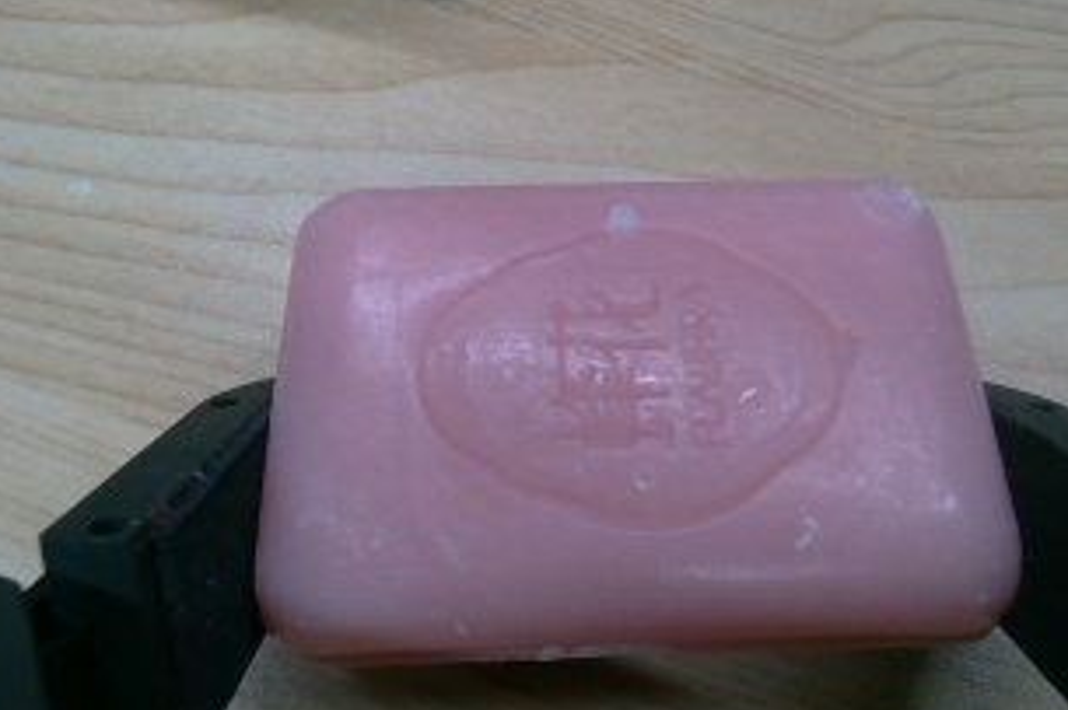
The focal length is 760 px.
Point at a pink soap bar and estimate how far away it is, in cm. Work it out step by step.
Position in the image: (632, 442)
Edges: (272, 430), (986, 406)
Apparent size = √((986 - 272)² + (430 - 406)²) = 714 px
Physical size ≈ 7.0 cm
Depth = focal length × physical size / apparent size = 760 × 7.0 / 714 = 7.5 cm
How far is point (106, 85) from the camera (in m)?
0.13
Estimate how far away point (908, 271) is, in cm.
7.7
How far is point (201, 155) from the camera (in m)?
0.12
